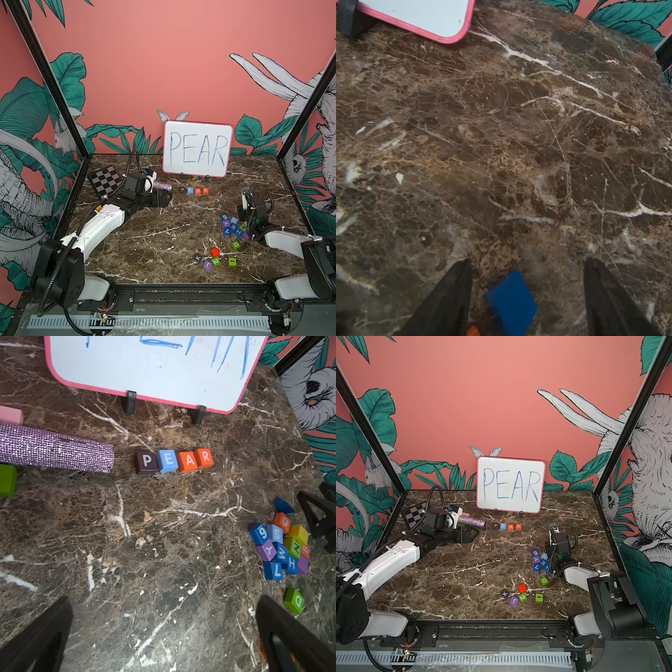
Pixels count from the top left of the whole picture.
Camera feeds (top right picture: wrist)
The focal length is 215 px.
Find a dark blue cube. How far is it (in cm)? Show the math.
Position in the image: (513, 295)
Endpoints: (494, 316), (533, 297)
Span in the image = √((533 − 494)² + (316 − 297)²) = 43 px
Actual span ≈ 2.8 cm
Distance = focal length × actual span / span in the image = 215 × 2.8 / 43 = 14.0 cm
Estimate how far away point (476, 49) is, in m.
0.26
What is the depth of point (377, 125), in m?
0.18
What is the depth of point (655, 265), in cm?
20.9
